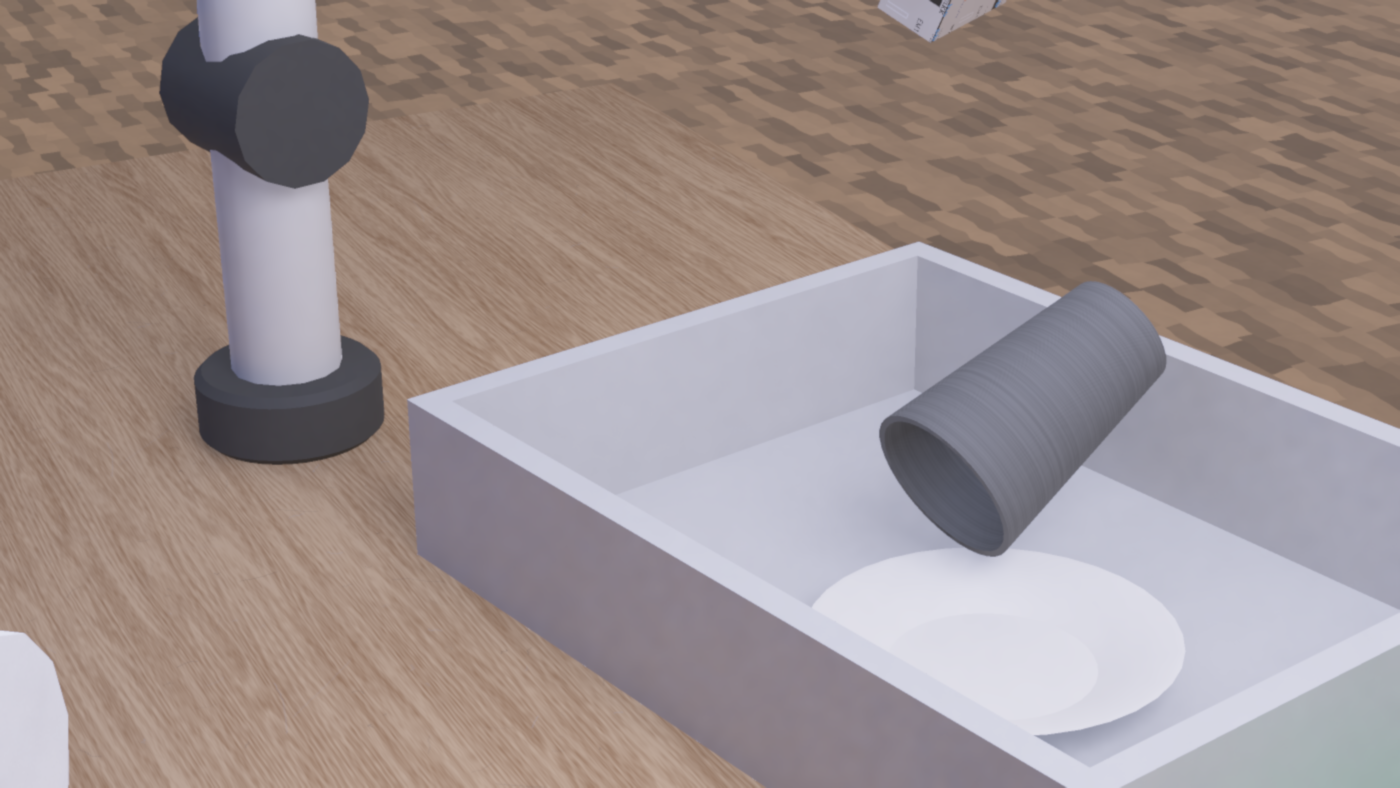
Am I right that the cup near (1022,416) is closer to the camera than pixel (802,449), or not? Yes
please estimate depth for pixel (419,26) ~484.4 centimetres
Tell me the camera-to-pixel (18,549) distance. ~108.7 centimetres
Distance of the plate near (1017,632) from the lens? ~99.3 centimetres
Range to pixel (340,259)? ~141.5 centimetres
